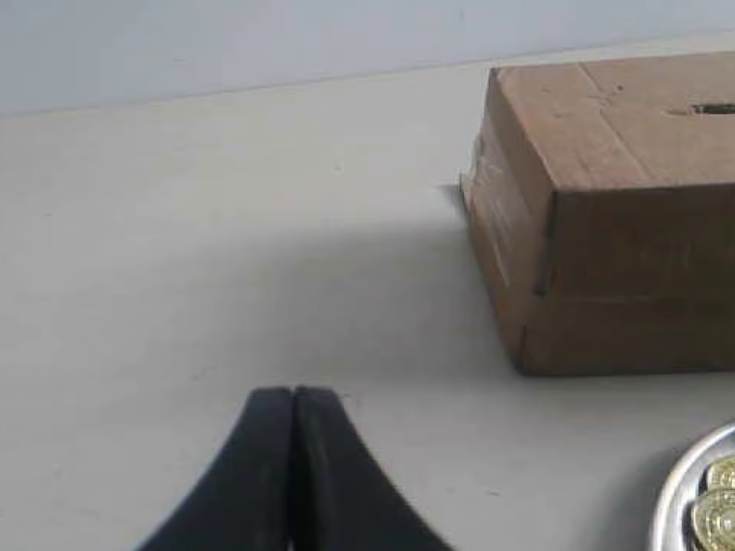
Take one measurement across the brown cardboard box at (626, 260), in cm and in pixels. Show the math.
Real size ≈ 16.3 cm
Edges: (620, 60), (630, 372)
Size in pixels = sqrt((630 - 620)^2 + (372 - 60)^2) = 312 px
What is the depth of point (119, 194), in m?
0.55
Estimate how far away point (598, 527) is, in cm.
29.8
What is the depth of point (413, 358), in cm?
38.3
